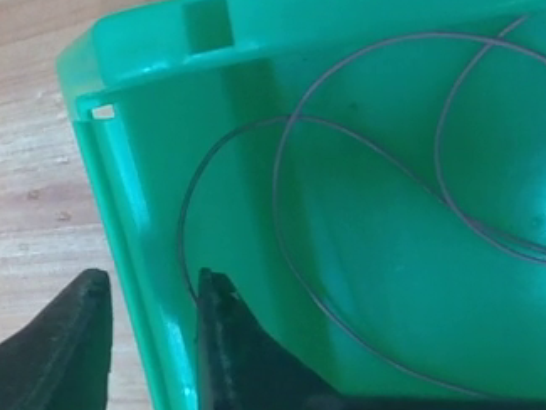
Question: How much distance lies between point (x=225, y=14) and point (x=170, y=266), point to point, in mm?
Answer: 71 mm

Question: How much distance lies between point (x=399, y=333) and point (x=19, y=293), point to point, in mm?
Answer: 115 mm

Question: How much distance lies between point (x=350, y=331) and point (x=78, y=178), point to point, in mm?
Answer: 85 mm

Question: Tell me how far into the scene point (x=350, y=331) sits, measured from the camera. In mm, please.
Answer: 187 mm

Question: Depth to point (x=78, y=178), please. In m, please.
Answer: 0.199 m

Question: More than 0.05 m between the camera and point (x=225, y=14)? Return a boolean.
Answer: true

